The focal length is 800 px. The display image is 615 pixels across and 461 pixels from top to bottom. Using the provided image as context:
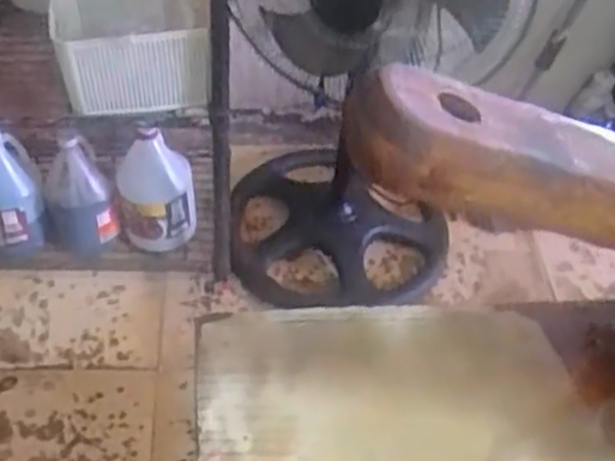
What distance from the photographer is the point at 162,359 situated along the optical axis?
155.7 centimetres

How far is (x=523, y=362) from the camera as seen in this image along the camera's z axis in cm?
63.4

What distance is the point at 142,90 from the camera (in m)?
1.337

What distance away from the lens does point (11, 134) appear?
1540 mm

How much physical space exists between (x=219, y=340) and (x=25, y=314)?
3.919ft

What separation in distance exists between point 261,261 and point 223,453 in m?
1.247

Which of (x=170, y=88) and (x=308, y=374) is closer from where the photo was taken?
(x=308, y=374)

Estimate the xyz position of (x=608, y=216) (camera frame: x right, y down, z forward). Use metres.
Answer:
(0.076, -0.003, 0.215)

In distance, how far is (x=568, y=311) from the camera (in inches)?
26.27

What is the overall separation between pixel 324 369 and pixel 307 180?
1.332 meters

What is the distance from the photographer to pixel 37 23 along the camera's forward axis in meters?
1.552

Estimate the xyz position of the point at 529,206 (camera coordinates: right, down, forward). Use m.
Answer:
(0.055, -0.006, 0.210)

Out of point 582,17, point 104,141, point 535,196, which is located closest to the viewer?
point 535,196

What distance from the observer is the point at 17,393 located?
1.512m

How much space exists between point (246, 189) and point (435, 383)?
1.398 meters

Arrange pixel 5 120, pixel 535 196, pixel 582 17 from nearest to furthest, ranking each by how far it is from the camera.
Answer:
pixel 535 196 → pixel 5 120 → pixel 582 17

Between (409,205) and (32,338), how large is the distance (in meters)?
0.896

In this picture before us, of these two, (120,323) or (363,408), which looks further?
(120,323)

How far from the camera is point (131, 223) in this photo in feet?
5.404

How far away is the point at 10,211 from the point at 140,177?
11.39 inches

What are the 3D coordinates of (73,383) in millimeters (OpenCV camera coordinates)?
(-464, 305, 1537)

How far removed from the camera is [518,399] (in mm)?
617

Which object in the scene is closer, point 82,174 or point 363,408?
point 363,408
